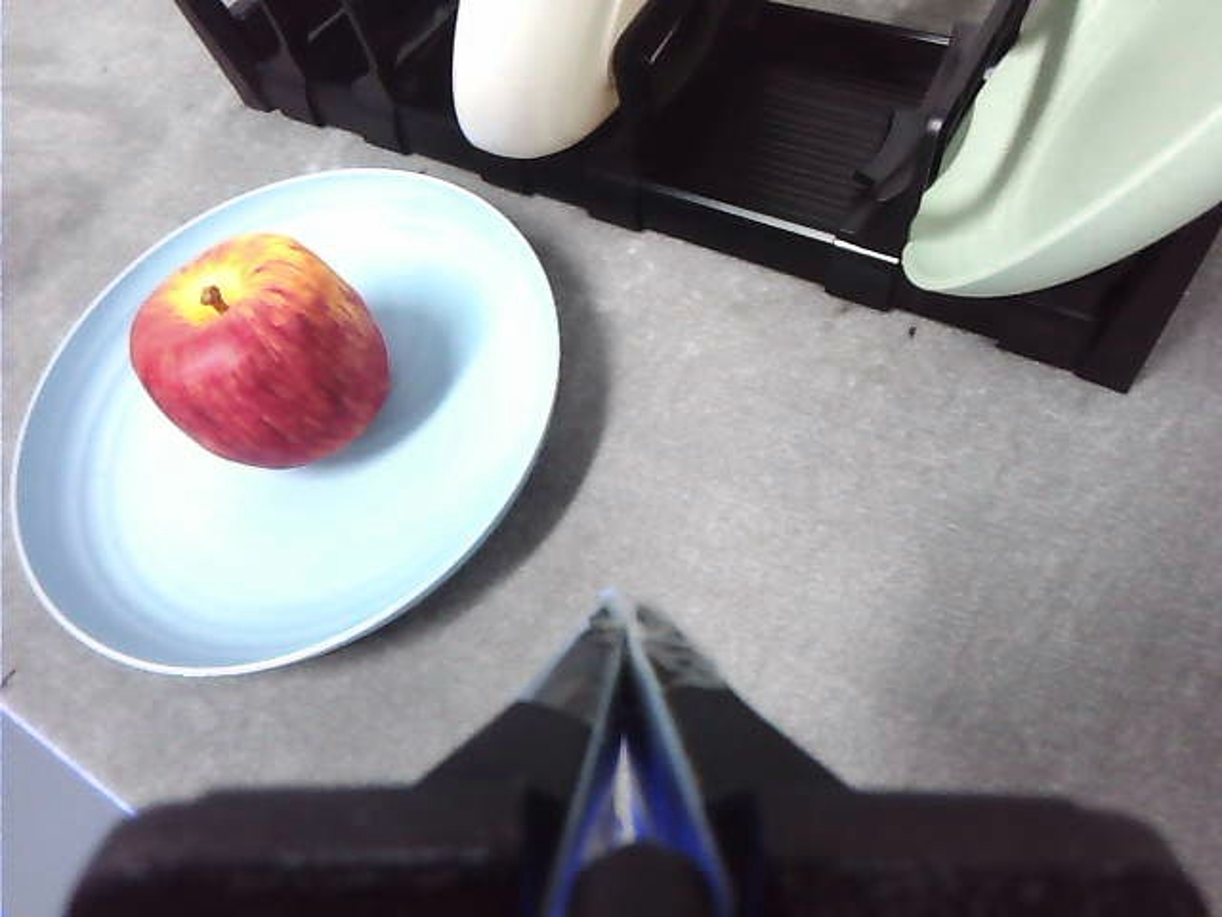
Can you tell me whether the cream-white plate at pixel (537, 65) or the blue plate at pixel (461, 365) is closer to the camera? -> It looks like the cream-white plate is nearer.
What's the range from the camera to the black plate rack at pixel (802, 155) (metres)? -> Roughly 0.335 metres from the viewpoint.
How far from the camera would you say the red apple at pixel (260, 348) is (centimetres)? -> Depth: 25.3 centimetres.
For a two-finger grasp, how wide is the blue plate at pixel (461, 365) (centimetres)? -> roughly 19.5 centimetres
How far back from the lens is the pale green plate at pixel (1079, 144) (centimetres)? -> That's 26.6 centimetres.
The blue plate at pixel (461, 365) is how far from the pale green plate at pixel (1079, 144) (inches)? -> roughly 8.5 inches
